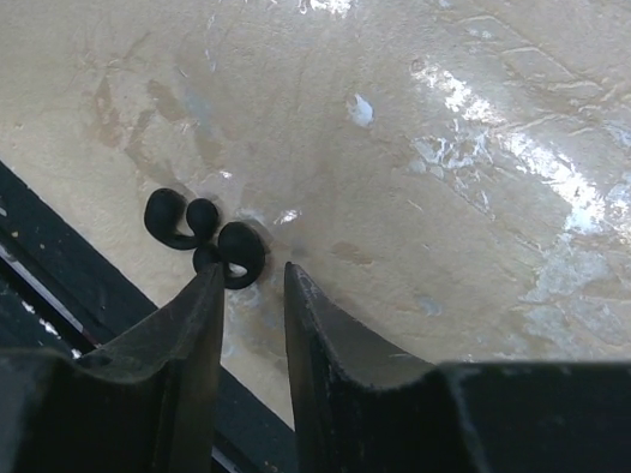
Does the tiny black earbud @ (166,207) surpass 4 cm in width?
nope

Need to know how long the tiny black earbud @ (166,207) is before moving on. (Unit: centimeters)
2.6 cm

